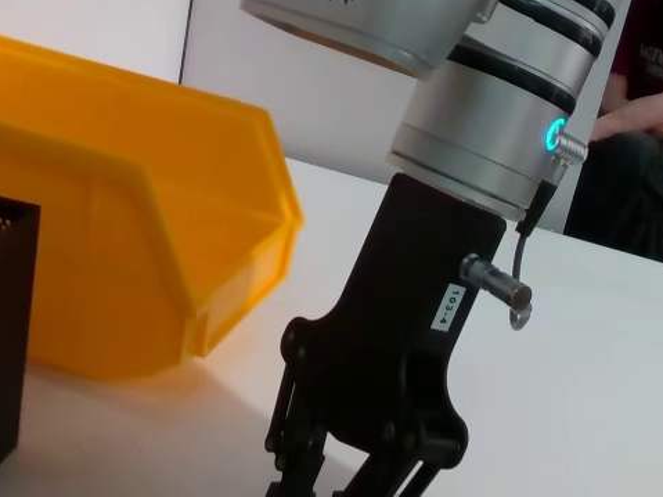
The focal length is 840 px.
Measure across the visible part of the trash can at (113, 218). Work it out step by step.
True size ≈ 17.4 cm
Edge pixels: (71, 373), (153, 78)
Apparent size = √((153 - 71)² + (373 - 78)²) = 306 px
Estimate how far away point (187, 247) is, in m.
0.500
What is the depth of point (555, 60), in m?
0.279
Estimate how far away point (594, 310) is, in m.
0.622
